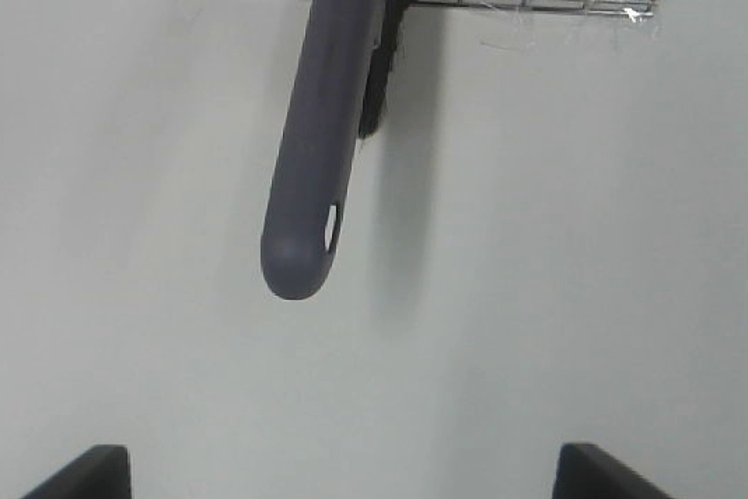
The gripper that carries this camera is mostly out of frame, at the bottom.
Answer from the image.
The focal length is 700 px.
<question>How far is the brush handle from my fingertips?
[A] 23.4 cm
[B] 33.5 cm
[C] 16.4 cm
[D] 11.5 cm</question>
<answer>C</answer>
